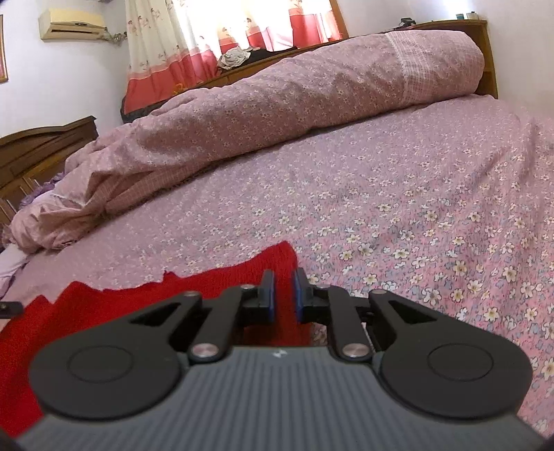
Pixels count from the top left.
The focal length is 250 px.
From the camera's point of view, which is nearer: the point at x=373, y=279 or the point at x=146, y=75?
The point at x=373, y=279, I think.

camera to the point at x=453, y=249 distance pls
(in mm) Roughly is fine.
Maybe 151 mm.

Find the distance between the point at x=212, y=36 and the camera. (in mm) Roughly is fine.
It's roughly 2124 mm from the lens.

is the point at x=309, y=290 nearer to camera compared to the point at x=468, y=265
yes

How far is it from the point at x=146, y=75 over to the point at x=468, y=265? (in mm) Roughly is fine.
About 2802 mm, straight-line.

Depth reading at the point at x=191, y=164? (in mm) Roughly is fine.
I'd say 520 mm.

